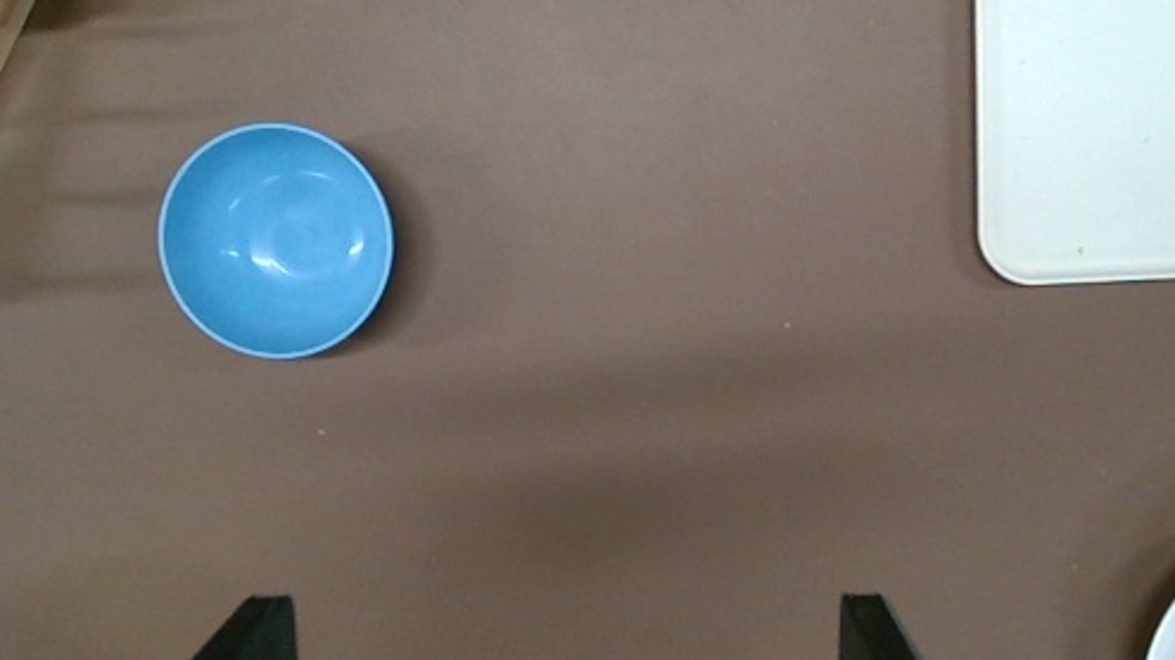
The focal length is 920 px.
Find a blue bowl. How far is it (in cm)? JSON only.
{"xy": [276, 238], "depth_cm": 56.0}
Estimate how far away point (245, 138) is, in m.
0.524
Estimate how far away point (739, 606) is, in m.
0.588
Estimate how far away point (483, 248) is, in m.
0.571
